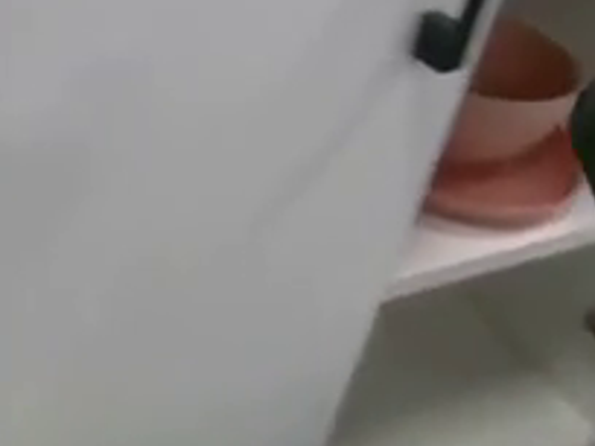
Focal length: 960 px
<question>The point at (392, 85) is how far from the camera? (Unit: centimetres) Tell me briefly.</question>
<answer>41.4 cm, roughly.</answer>
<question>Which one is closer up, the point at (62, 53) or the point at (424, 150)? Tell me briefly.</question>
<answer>The point at (62, 53), by the look of it.</answer>
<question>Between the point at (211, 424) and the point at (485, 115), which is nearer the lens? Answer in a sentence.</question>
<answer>The point at (211, 424) is nearer the lens.</answer>
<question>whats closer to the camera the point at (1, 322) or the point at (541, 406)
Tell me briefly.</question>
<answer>The point at (1, 322), by the look of it.</answer>
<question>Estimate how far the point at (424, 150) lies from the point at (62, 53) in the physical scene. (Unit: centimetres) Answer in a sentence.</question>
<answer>They're about 20.1 cm apart.</answer>
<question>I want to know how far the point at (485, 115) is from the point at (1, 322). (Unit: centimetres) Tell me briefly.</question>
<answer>Estimated: 33.5 cm.</answer>
